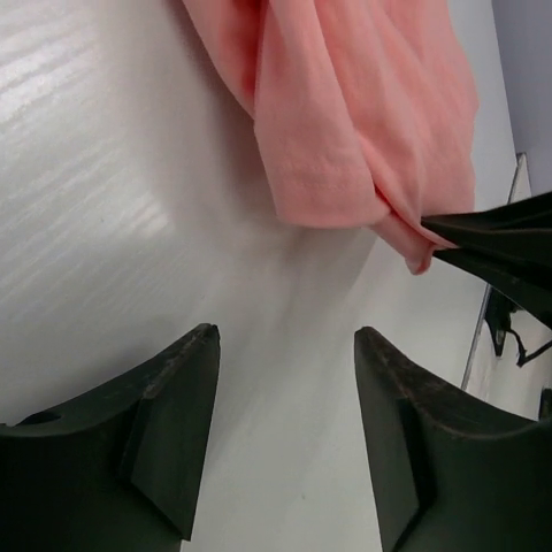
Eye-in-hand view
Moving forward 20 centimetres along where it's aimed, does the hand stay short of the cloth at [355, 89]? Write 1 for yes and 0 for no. 0
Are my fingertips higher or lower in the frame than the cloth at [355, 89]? lower
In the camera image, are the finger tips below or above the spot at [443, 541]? above
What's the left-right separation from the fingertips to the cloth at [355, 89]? right 27 millimetres
